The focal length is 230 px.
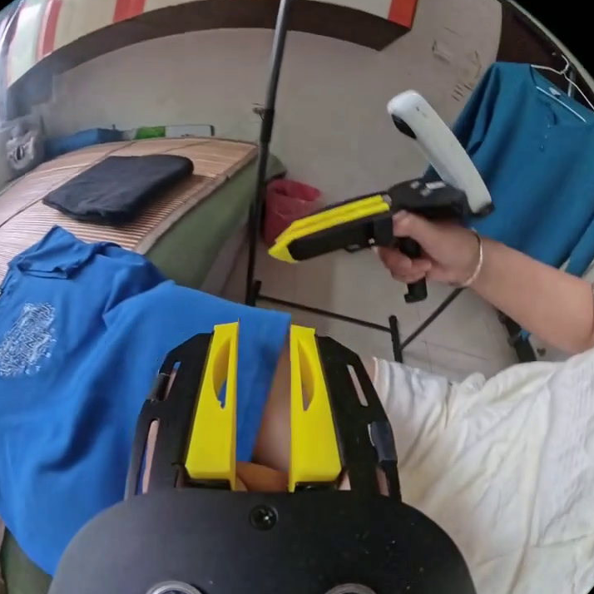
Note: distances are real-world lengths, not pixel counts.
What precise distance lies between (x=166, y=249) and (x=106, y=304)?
170 mm

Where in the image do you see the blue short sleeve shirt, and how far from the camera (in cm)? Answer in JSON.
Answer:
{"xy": [73, 351], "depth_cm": 21.9}

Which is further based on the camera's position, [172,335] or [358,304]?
[358,304]

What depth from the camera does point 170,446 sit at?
0.055 m

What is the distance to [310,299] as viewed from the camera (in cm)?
115.9

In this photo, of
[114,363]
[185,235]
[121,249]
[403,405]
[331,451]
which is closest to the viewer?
[331,451]

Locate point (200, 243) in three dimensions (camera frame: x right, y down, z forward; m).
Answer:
(-0.213, -0.127, 0.499)

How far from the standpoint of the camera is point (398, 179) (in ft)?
4.196

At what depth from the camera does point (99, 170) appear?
1.641 feet

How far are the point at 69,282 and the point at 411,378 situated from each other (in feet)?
1.799

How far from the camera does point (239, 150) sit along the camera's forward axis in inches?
34.78

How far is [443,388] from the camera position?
0.245m

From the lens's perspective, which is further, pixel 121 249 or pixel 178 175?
pixel 178 175

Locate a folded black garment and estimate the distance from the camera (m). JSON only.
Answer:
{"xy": [119, 183], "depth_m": 0.467}

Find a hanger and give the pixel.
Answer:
[566, 75]

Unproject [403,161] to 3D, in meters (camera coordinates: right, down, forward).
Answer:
(0.629, -0.803, 1.198)

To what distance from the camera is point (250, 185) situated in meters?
0.764

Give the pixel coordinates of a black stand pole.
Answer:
[271, 101]

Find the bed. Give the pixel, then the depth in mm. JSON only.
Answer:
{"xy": [215, 155], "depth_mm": 794}

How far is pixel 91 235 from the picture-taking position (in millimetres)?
368

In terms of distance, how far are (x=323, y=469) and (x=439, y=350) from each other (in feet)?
4.430

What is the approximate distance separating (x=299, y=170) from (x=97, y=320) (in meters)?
1.327
